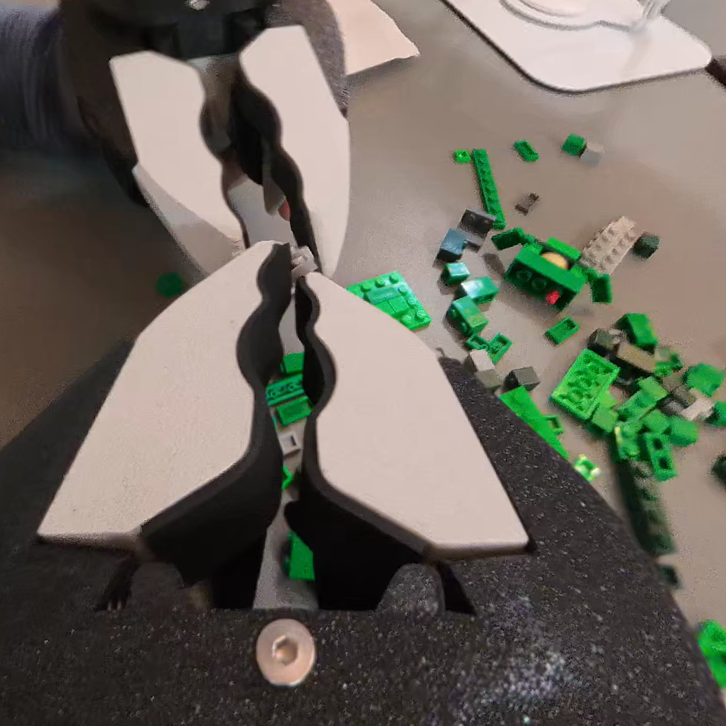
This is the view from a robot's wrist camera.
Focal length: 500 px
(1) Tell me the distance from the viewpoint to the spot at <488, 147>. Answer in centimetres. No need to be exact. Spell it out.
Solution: Thirty-two centimetres.
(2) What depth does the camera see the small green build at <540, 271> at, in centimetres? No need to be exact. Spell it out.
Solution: Twenty-five centimetres.
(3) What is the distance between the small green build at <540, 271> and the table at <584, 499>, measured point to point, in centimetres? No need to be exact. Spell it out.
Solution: Nineteen centimetres.
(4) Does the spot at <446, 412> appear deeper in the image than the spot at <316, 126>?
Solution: No.
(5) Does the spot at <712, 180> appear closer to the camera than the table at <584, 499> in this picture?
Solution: No.
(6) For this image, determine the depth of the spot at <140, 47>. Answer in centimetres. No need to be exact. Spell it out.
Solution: Fifteen centimetres.
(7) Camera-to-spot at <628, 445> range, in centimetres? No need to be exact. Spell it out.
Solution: Twenty-two centimetres.
